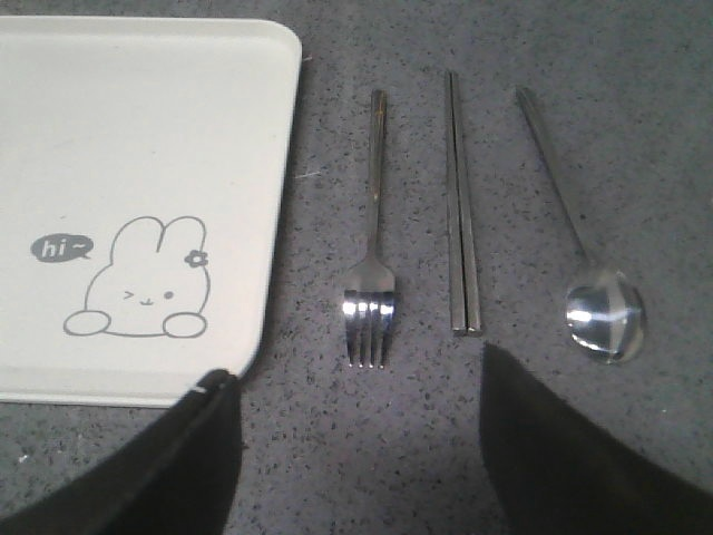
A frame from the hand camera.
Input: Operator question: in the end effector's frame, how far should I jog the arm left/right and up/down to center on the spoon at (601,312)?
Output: right: 4.5 inches, down: 1.8 inches
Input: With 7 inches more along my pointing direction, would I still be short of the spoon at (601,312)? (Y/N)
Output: N
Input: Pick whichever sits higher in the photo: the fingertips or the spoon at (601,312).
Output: the spoon at (601,312)
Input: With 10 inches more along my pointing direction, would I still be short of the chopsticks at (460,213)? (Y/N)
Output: N
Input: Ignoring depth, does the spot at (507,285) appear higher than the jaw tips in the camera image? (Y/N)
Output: Y
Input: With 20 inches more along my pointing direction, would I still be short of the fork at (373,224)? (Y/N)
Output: N
